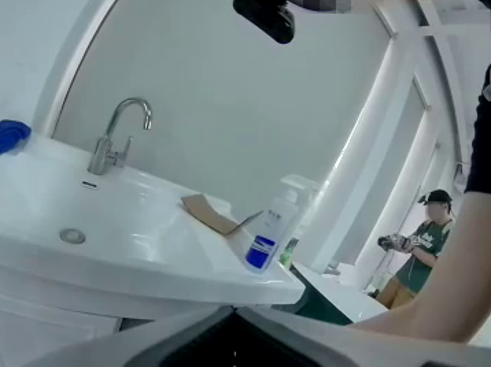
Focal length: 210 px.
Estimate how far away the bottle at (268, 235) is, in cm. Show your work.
True span ≈ 20.0 cm
Edge pixels: (252, 266), (292, 189)
Apparent span = √((292 - 252)² + (266 - 189)²) = 87 px
Depth = focal length · true span / apparent span = 210 · 20.0 / 87 = 48.3 cm
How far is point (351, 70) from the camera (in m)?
1.095
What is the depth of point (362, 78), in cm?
115.9
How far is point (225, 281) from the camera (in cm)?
34.8
